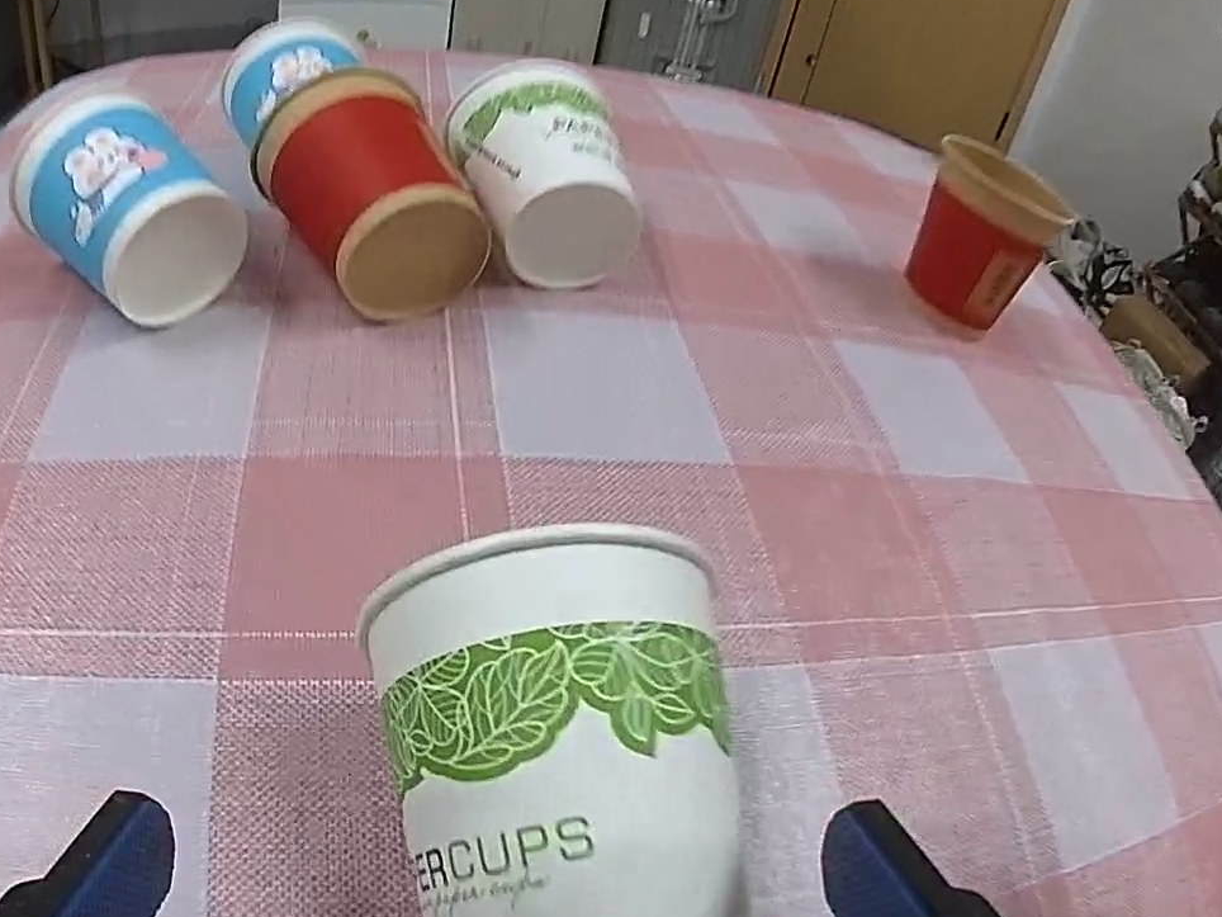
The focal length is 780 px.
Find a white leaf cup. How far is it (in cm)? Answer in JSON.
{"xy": [548, 667], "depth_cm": 11.7}
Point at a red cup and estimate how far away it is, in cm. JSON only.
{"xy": [991, 216], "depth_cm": 27.3}
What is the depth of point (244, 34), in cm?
163.2
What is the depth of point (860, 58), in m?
1.812
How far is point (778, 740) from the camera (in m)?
0.191
